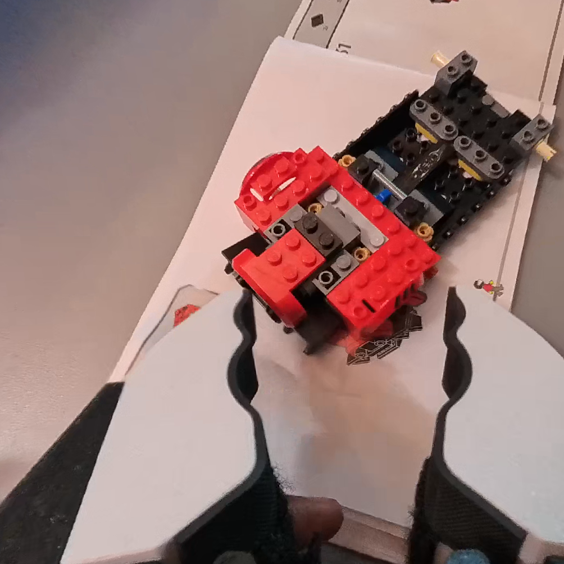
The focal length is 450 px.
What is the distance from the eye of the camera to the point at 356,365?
0.521 feet

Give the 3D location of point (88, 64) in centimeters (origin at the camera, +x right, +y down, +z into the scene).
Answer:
(-8.5, -9.7, 23.3)

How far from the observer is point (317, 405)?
155mm

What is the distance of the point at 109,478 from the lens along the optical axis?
0.075 m

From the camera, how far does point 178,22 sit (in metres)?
0.238

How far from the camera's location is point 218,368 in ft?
0.315

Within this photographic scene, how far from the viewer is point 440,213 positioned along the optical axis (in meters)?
0.167

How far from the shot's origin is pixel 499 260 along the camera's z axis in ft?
0.545

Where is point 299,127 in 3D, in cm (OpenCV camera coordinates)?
(1.0, -6.4, 19.9)

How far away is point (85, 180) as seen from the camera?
20.7cm

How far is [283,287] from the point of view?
14.7 cm
